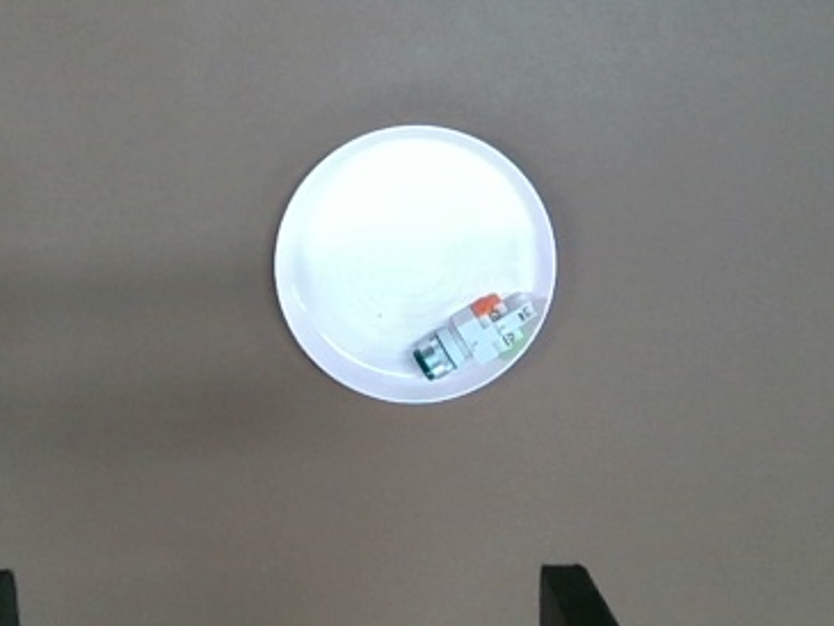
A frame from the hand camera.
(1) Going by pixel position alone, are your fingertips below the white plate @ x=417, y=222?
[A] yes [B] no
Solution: A
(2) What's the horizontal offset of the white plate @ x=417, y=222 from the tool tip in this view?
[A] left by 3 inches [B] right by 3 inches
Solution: B
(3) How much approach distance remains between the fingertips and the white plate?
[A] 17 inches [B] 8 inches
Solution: A
